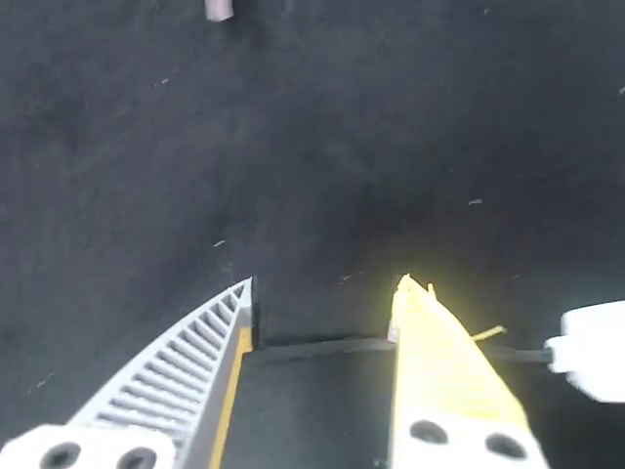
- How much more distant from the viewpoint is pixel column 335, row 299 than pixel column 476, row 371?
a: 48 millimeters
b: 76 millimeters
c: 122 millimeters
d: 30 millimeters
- b
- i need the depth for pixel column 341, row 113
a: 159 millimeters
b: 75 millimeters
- a
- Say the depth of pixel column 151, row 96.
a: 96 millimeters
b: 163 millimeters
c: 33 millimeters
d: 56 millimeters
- b
